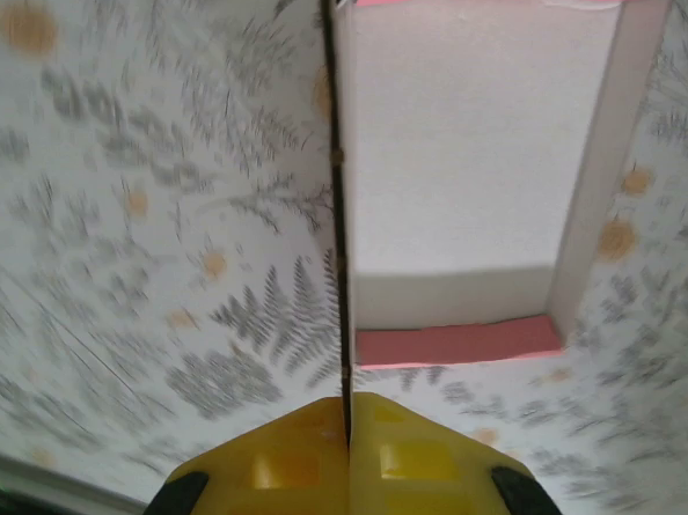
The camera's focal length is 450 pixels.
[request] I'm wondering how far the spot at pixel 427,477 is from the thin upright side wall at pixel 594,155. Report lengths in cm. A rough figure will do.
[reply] Close to 24 centimeters.
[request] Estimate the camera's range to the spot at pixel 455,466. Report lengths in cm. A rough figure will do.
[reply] Depth: 7 centimeters.
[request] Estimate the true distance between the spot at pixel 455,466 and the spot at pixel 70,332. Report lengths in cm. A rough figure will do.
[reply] I'd say 30 centimeters.
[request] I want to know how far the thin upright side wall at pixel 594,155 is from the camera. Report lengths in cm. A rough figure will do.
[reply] 26 centimeters, roughly.
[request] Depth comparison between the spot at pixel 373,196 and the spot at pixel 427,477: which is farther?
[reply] Looks like the spot at pixel 373,196.
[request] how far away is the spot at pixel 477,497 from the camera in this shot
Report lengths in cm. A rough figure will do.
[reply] The depth is 6 centimeters.
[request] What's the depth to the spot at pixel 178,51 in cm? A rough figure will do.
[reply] It's about 25 centimeters away.
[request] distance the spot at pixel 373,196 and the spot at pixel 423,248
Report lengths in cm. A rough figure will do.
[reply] My estimate is 4 centimeters.
